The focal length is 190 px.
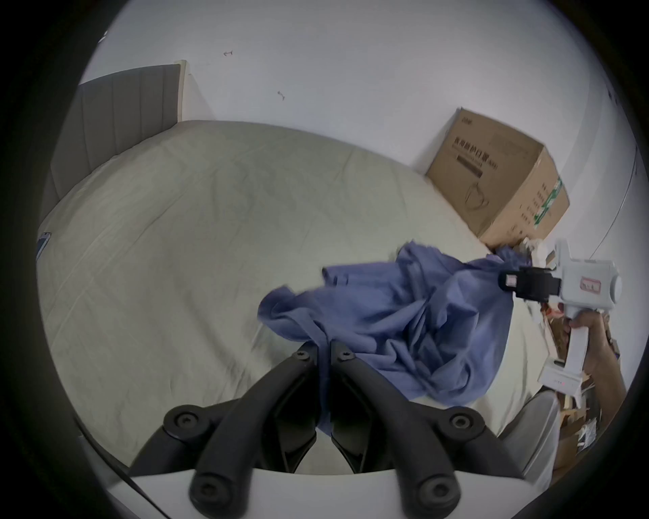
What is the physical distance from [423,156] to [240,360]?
4.127 ft

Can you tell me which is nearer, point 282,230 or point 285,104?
point 282,230

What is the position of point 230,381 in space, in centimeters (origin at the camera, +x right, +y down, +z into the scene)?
(-9.5, 12.1, 15.1)

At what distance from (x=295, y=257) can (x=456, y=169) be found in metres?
0.973

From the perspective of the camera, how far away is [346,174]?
0.544 m

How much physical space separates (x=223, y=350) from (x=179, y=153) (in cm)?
58.4

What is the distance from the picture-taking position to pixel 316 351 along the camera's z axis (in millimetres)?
94

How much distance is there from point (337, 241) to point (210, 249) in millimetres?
205

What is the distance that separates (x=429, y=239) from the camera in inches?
17.47

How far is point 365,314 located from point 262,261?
155 mm

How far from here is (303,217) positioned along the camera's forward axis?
34.6 centimetres

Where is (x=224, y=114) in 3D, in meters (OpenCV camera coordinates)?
(-0.541, -0.787, 0.737)

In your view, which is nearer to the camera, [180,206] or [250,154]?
[180,206]

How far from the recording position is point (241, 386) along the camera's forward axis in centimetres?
15.2

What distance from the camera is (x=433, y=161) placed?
36.91 inches

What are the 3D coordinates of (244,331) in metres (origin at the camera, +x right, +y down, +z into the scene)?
(-0.088, 0.079, 0.190)

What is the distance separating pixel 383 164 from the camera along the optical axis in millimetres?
787

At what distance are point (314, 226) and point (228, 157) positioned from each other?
35.4 centimetres

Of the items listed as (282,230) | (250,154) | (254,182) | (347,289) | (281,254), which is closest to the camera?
(347,289)

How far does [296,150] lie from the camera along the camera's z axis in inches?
23.27

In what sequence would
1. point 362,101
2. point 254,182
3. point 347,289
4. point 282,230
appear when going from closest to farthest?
point 347,289, point 282,230, point 254,182, point 362,101

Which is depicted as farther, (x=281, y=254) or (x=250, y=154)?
(x=250, y=154)

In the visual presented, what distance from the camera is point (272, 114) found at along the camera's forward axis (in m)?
0.778
